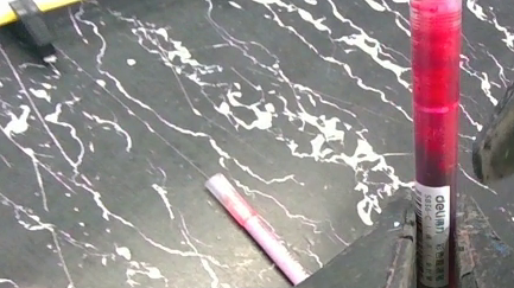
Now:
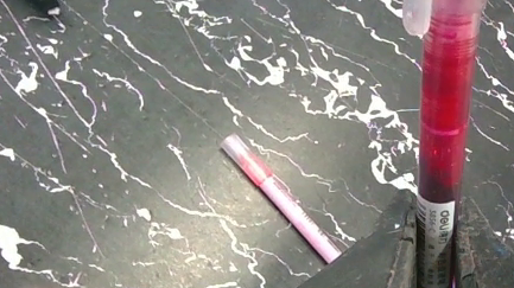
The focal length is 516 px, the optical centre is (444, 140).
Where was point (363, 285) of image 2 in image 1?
on the gripper
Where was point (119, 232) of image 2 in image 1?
[96, 271]
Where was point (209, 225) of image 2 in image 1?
[190, 265]
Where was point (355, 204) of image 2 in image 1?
[341, 245]
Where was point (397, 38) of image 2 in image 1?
[383, 87]
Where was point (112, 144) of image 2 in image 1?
[96, 183]
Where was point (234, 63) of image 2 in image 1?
[223, 108]
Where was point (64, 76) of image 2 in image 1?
[54, 118]
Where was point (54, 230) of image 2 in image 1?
[29, 268]
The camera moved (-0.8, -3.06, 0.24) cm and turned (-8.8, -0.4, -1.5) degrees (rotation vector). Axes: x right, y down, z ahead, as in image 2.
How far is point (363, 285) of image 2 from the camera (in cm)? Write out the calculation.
In image 1: it moves with the camera, so can't triangulate
Depth ≈ 8.1 cm
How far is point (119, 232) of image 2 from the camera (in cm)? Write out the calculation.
In image 1: (96, 271)
Lens distortion: small
Without the rotation = (96, 271) rotated by (8.8, 0.4, 1.5) degrees = (108, 180)
Shift in y = 180 − 232 = -52 px
Pixels from centre = 180 − 140 = 40 px
Depth = (focal length × move down − pixels from centre × move ahead) ÷ shift = (516 × (-3.06) − 40 × 0.24) ÷ (-52) = (-1578.96 − 9.6) ÷ (-52) = -1588.56 ÷ (-52) = 30.5 cm
